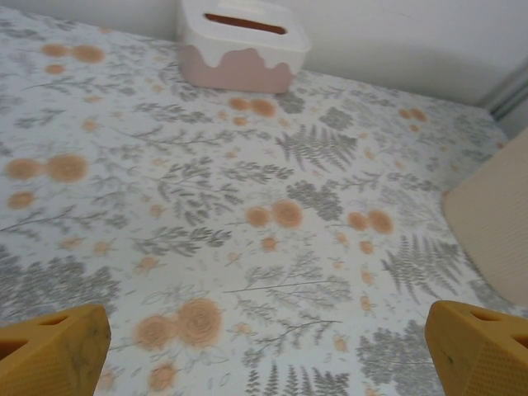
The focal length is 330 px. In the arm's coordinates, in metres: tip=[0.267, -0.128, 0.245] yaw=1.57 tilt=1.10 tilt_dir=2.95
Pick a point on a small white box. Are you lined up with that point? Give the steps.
Small white box: pixel (242, 44)
Where the gripper would land if lowered vertically: (174, 394)
Error right in the picture ≈ 0.022 m
Error up in the picture ≈ 0.407 m
Picture right, in the arm's axes = (cos(yaw), sin(yaw)) = (cos(1.57), sin(1.57)) = (0.001, 1.000)
Picture up, in the arm's axes = (-sin(yaw), cos(yaw)) = (-1.000, 0.001)
Move = error right · picture right + error up · picture up = 0.022 · (0.001, 1.000) + 0.407 · (-1.000, 0.001) = (-0.407, 0.022) m
Goal = tip + move = (0.267, -0.128) + (-0.407, 0.022) = (-0.140, -0.106) m
Distance to move = √((-0.407)² + 0.022²) = 0.408 m
Lined up (within 0.02 m)? 0.408 ≥ 0.02, so no
